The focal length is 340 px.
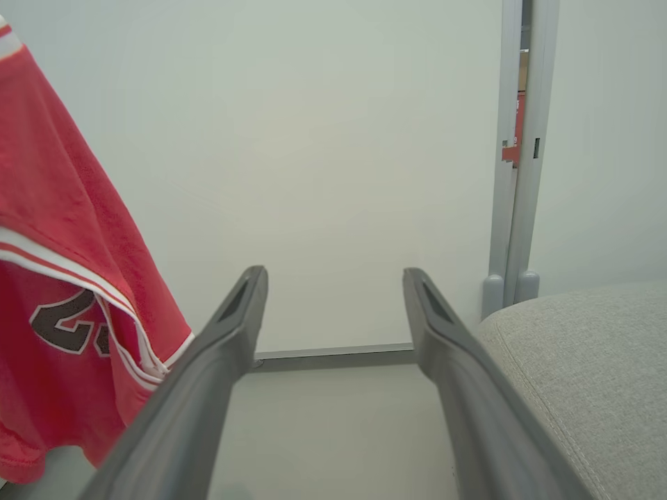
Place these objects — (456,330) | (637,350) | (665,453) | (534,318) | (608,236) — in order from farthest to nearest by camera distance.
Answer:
(608,236), (534,318), (637,350), (665,453), (456,330)

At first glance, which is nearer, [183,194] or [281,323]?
[183,194]

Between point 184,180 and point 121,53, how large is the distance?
214mm

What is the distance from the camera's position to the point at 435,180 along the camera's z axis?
1.949ft

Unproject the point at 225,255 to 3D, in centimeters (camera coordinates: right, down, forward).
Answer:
(-21.2, 1.1, 65.8)

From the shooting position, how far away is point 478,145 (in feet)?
1.87

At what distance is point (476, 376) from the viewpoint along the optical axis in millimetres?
74

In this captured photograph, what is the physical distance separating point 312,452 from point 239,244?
40.0cm

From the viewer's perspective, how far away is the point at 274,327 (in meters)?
0.72

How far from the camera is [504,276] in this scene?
657 mm

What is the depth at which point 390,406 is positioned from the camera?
0.67m

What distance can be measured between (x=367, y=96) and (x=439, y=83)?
0.12 metres

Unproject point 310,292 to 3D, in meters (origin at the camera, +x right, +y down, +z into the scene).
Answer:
(-0.047, 0.086, 0.685)

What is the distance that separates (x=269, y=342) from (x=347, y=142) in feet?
1.47

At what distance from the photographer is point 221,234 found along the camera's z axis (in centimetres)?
64.1

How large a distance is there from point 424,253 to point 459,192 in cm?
12.7

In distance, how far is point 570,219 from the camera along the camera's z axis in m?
0.61

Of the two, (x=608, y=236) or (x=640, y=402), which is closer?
(x=640, y=402)

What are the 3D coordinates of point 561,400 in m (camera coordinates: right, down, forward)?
(0.190, 0.126, 0.284)

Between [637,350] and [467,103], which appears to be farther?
[467,103]

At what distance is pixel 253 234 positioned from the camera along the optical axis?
2.098ft

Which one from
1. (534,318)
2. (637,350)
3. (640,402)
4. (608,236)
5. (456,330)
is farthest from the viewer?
(608,236)
